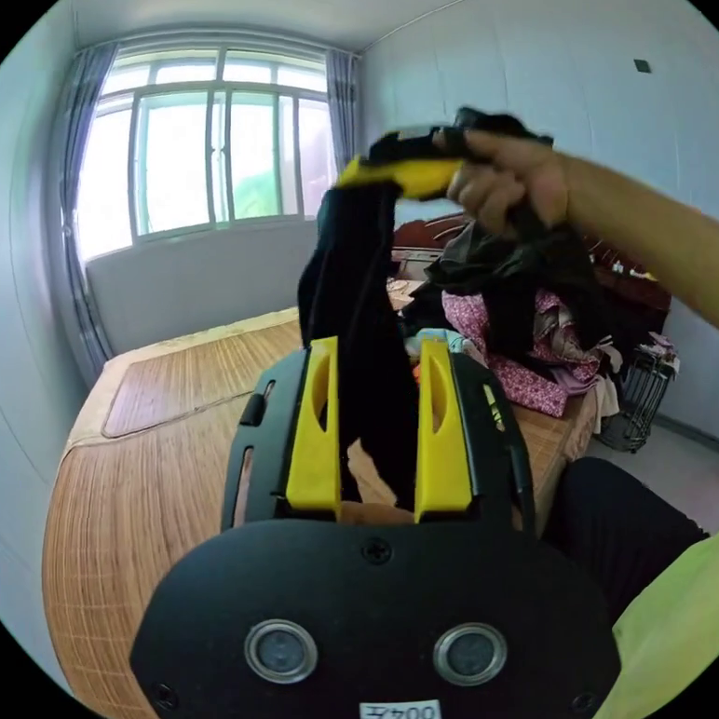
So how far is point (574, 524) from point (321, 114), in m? 3.619 meters
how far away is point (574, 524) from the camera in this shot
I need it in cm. 35.6 centimeters
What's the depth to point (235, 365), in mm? 1052 millimeters
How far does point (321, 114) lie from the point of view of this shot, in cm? 210.6 centimeters
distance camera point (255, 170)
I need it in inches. 79.3 inches
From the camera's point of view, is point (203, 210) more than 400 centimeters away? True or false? false
